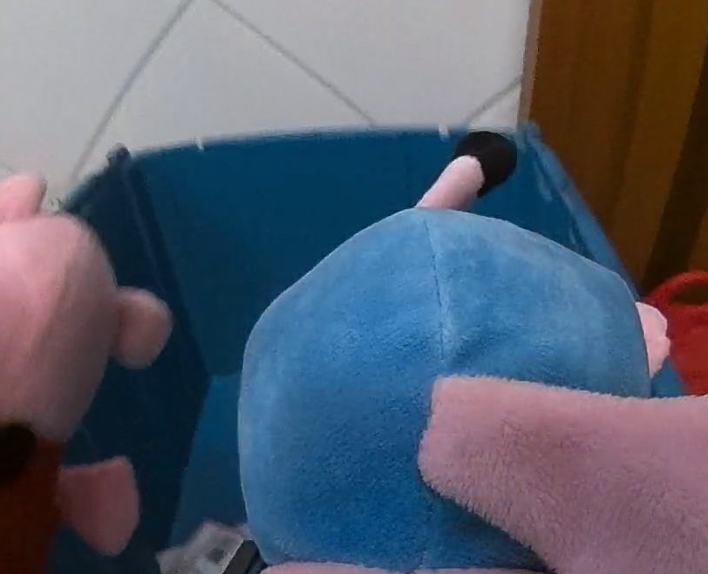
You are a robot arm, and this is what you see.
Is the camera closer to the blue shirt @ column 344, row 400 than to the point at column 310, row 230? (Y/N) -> Y
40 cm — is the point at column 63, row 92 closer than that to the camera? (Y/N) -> N
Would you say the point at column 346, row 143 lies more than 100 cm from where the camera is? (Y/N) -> N
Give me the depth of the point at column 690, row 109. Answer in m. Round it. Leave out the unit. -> 0.56
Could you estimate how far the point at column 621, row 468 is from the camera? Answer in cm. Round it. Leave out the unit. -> 7
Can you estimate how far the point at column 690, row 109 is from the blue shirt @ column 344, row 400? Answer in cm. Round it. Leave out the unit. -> 67
